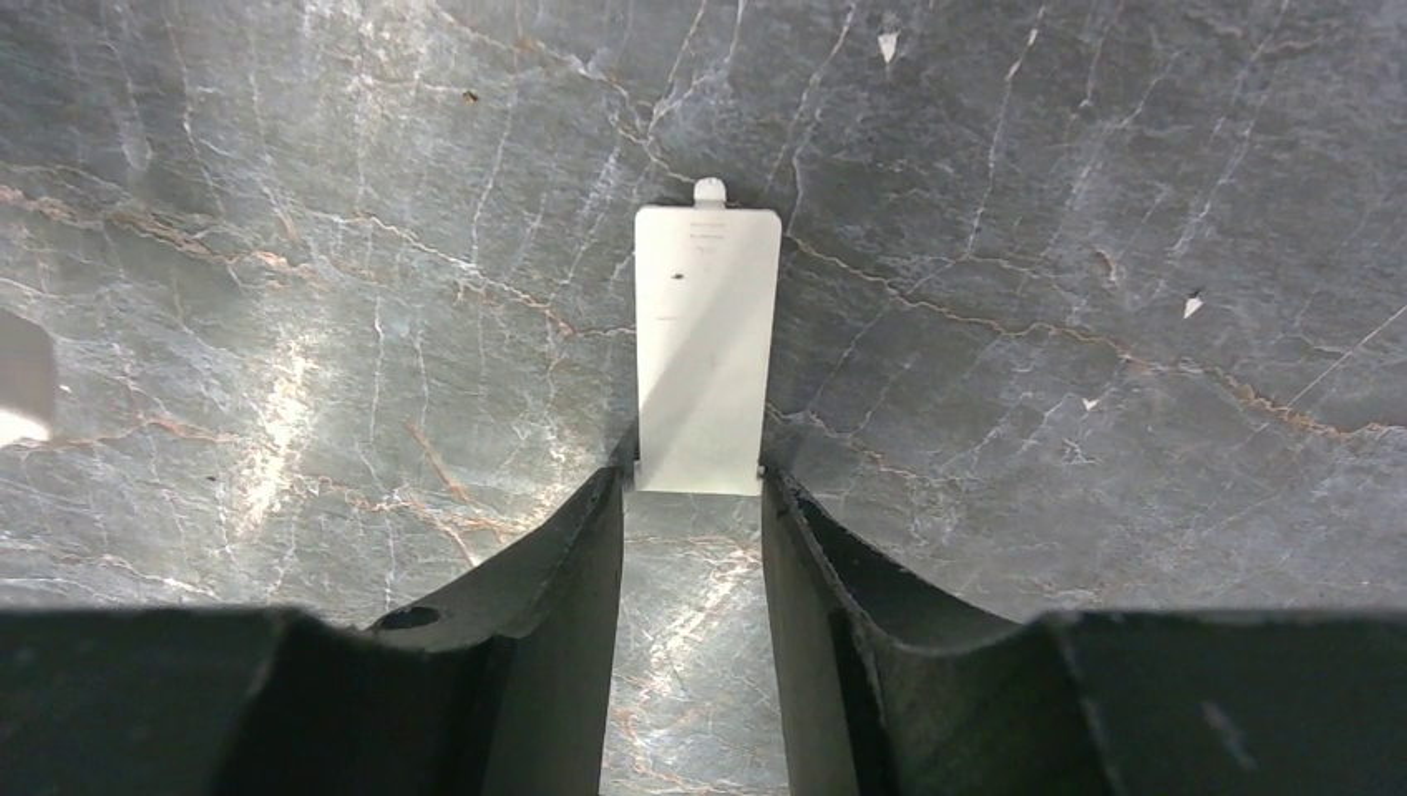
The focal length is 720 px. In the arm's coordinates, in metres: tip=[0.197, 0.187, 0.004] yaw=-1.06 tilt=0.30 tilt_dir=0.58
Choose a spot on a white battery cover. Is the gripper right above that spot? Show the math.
White battery cover: pixel (707, 349)
Spot straight below the gripper: (692, 478)
Error right in the image ≈ 0.003 m
Error up in the image ≈ 0.032 m
Image right, in the arm's axes = (cos(yaw), sin(yaw)) = (cos(-1.06), sin(-1.06)) = (0.489, -0.872)
Image up, in the arm's axes = (-sin(yaw), cos(yaw)) = (0.872, 0.489)
Move = error right * image right + error up * image up = 0.003 * (0.489, -0.872) + 0.032 * (0.872, 0.489) = (0.029, 0.013) m
Target = tip + move = (0.197, 0.187) + (0.029, 0.013) = (0.226, 0.200) m
Distance to move = sqrt(0.029^2 + 0.013^2) = 0.032 m
Lined up (within 0.02 m)? 0.032 >= 0.02, so no
